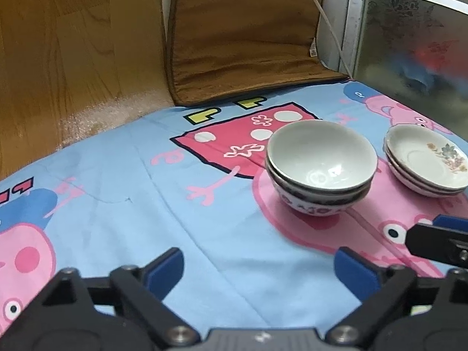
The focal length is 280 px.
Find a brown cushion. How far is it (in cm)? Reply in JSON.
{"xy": [244, 15], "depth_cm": 45.4}
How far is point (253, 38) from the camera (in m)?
0.499
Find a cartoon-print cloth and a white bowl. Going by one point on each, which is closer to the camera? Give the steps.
Cartoon-print cloth: pixel (182, 178), depth ≈ 27.6 cm
White bowl: pixel (322, 156), depth ≈ 24.0 cm
Comparison: 24.0 < 27.6
Closer to the camera: white bowl
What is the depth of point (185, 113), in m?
0.405
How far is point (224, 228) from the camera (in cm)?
22.8
